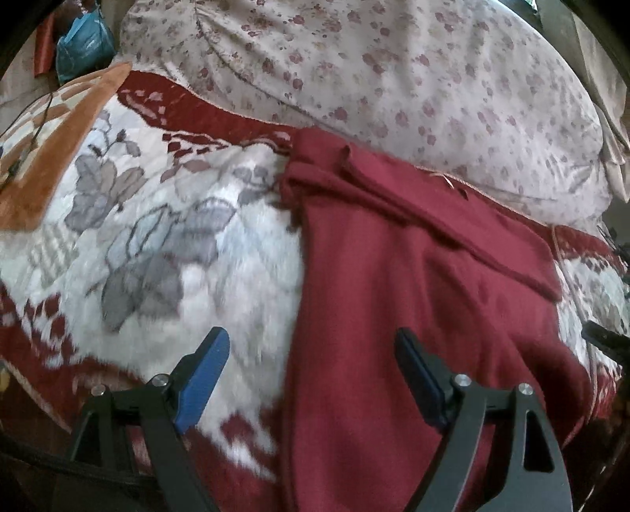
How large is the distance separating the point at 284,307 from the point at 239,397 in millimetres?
69

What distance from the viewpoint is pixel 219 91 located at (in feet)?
1.151

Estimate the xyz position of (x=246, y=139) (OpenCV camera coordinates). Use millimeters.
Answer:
(-101, -192, 328)

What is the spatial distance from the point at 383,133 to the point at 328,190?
0.855 feet

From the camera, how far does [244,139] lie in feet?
1.086

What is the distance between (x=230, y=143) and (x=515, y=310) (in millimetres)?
434

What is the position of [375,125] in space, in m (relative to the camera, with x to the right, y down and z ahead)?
(0.115, -0.248, 0.372)

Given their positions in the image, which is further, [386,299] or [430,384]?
[386,299]

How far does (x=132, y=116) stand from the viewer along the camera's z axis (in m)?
0.236

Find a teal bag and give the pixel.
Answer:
(83,43)

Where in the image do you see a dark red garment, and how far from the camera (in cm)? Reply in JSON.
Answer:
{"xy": [414, 284], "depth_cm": 17.8}

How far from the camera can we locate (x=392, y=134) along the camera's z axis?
1.238 ft

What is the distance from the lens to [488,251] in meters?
0.227

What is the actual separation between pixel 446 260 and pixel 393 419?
0.481ft

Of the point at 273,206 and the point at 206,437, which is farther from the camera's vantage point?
the point at 273,206

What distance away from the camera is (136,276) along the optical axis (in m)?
0.152

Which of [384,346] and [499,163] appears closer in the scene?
[384,346]

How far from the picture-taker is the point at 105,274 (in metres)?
0.154

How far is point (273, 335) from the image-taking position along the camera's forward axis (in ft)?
0.503
